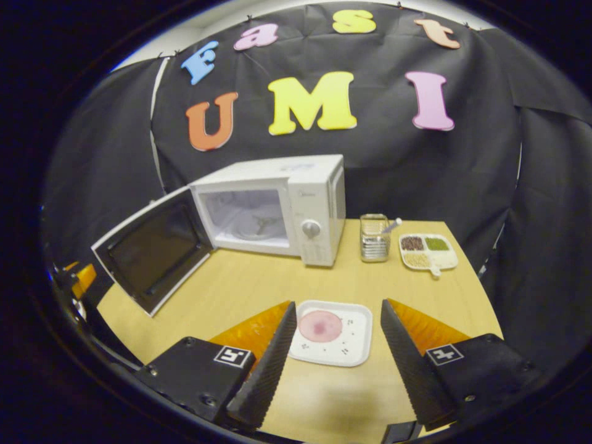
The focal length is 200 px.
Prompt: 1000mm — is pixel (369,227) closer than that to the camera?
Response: Yes.

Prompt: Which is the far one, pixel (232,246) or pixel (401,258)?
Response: Pixel (232,246).

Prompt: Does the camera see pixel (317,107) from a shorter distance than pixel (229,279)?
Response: No.

